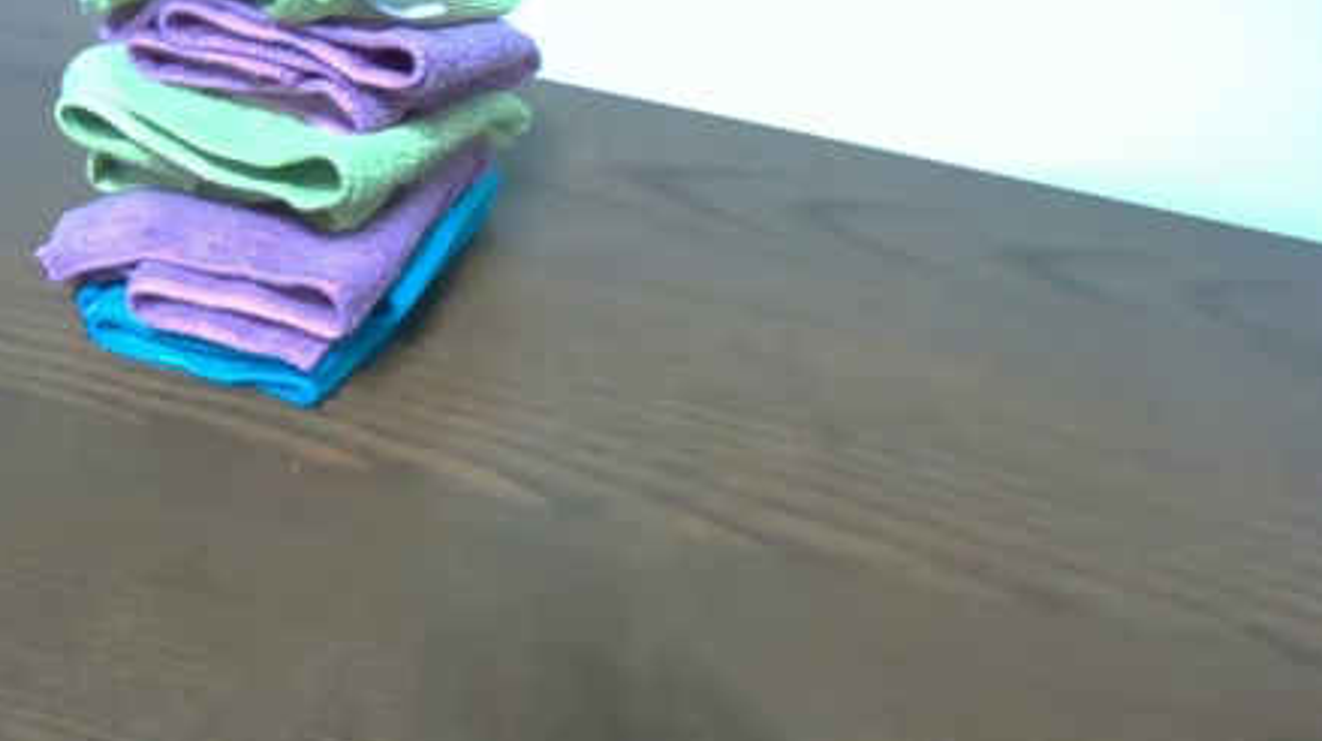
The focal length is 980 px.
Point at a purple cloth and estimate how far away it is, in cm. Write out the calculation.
Location: (356, 73)
Edges: (126, 44), (512, 86)
Size in the image = √((512 − 126)² + (86 − 44)²) = 388 px
Real size ≈ 13.6 cm
Depth = focal length × real size / size in the image = 980 × 13.6 / 388 = 34.4 cm
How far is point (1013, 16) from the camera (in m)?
0.540
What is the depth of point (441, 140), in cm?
34.5
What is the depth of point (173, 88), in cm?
33.0
